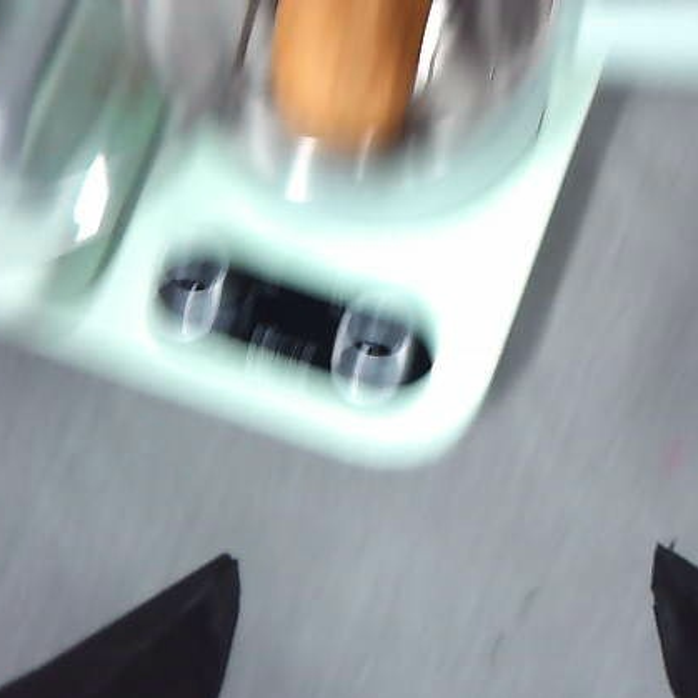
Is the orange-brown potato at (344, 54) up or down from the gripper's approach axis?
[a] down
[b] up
b

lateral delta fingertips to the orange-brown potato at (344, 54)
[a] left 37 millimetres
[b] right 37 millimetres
a

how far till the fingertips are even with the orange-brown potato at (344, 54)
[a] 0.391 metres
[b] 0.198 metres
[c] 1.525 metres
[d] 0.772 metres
b

